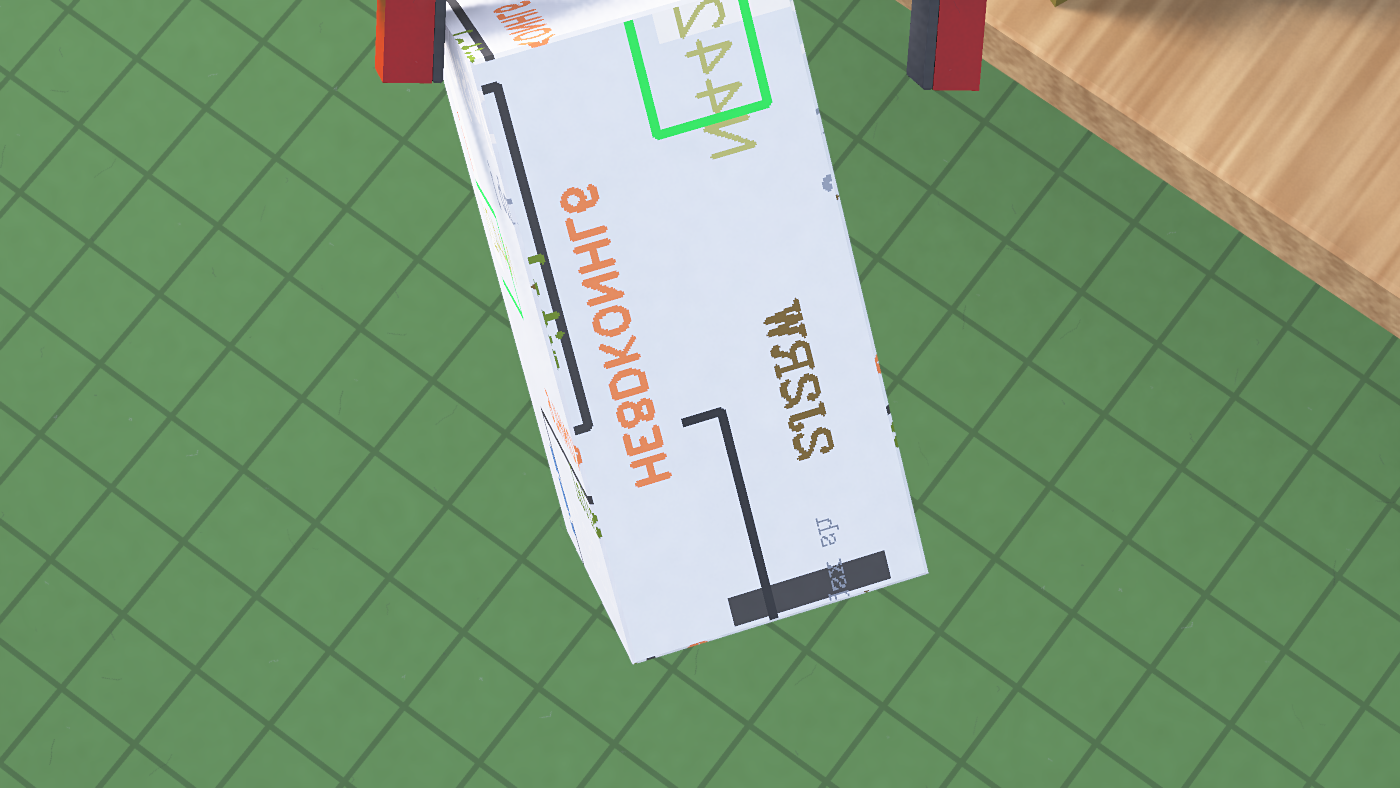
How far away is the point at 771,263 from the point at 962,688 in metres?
1.139

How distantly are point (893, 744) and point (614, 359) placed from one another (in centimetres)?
113.2

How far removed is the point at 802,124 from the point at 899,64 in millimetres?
1247

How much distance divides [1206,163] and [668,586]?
40.2 centimetres

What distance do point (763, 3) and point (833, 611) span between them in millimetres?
1166

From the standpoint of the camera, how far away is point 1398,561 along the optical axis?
1.832 metres

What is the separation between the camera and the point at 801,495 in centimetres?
71.1

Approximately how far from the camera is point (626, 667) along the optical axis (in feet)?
5.974

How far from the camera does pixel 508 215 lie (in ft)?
2.259

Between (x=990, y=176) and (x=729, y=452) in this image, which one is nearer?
(x=729, y=452)

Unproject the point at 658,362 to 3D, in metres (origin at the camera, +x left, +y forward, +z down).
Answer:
(0.008, 0.696, -0.006)

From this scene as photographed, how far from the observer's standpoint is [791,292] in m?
0.697

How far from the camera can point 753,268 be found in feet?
2.278

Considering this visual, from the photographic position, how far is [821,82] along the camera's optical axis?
1.923 m

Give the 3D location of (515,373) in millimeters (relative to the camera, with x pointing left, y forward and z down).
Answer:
(95, 1873, -11)

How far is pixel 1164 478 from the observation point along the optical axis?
1848mm

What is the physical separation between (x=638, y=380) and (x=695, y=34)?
68 mm

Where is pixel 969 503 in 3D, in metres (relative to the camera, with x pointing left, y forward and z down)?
(-0.137, 1.846, 0.056)

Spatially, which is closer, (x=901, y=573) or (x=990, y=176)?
(x=901, y=573)

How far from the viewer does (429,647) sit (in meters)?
1.826
